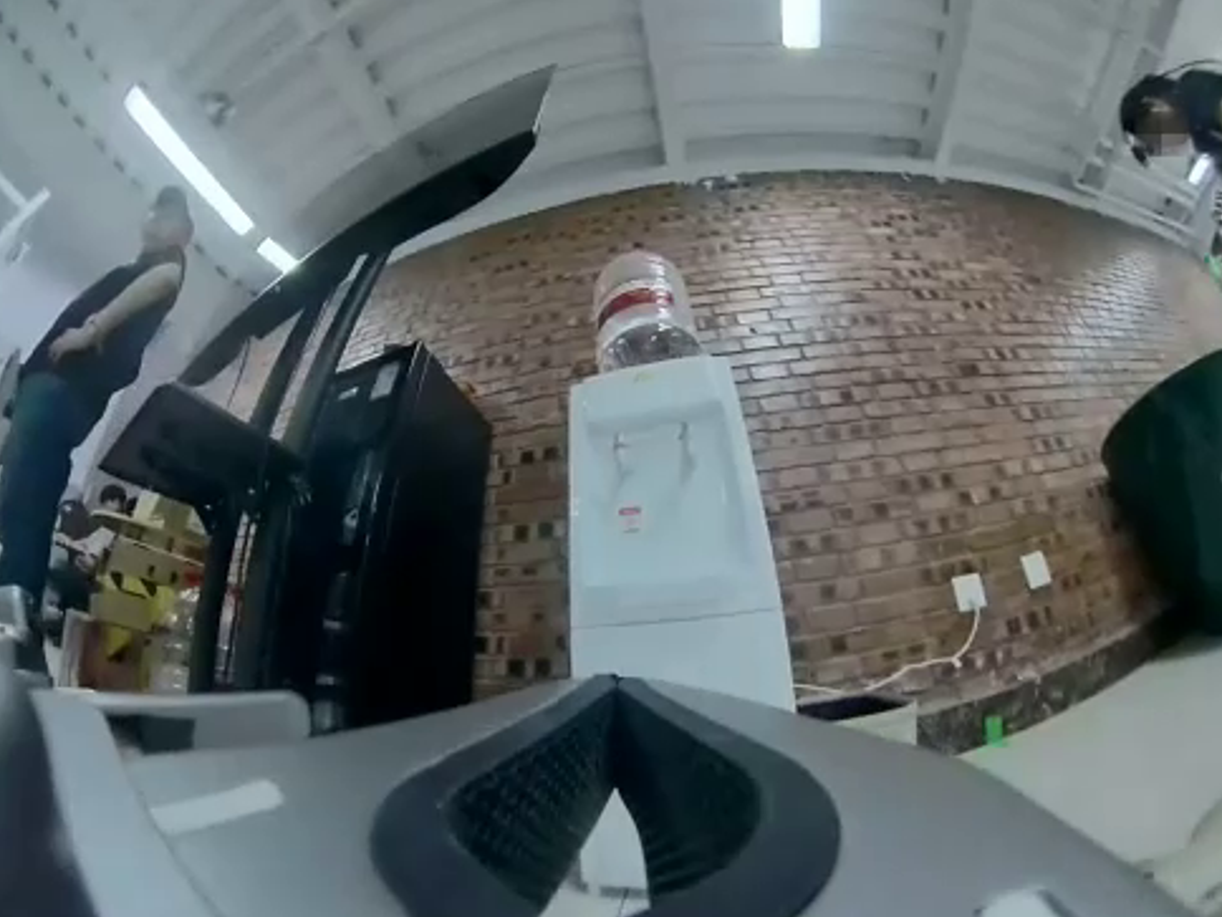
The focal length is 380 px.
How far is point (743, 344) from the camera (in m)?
1.12
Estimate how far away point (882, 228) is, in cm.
125.0
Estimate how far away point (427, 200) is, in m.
0.47
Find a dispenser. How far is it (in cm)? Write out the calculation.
Location: (670, 524)
Edges: (571, 483), (756, 480)
Size in pixels = √((756 − 571)² + (483 − 480)²) = 185 px
Real size ≈ 28.6 cm
Distance from the camera = focal length × real size / size in pixels = 380 × 28.6 / 185 = 58.7 cm
